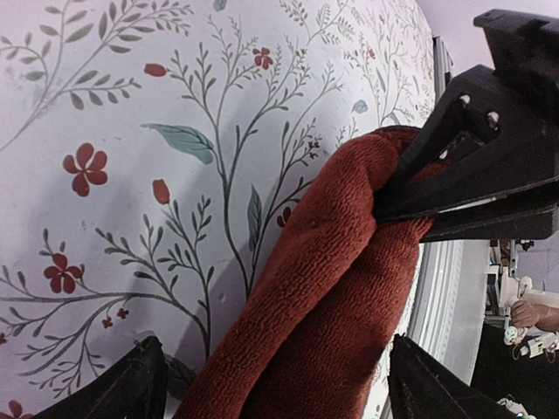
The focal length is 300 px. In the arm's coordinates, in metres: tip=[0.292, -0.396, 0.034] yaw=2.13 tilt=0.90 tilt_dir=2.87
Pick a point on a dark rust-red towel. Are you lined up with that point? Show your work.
Dark rust-red towel: at (298, 357)
Going straight down, the gripper lands at: (277, 355)
Error right in the image ≈ 0.000 m
Error up in the image ≈ 0.002 m
Image right, in the arm's axes = (cos(yaw), sin(yaw)) = (cos(2.13), sin(2.13)) = (-0.531, 0.848)
Image up, in the arm's axes = (-sin(yaw), cos(yaw)) = (-0.848, -0.531)
Move = error right * image right + error up * image up = 0.000 * (-0.531, 0.848) + 0.002 * (-0.848, -0.531) = (-0.002, -0.001) m
New position = tip + move = (0.292, -0.396) + (-0.002, -0.001) = (0.290, -0.397) m
Length of the move = sqrt((-0.002)^2 + (-0.001)^2) = 0.002 m
Lined up (within 0.02 m)? 0.002 < 0.02, so yes
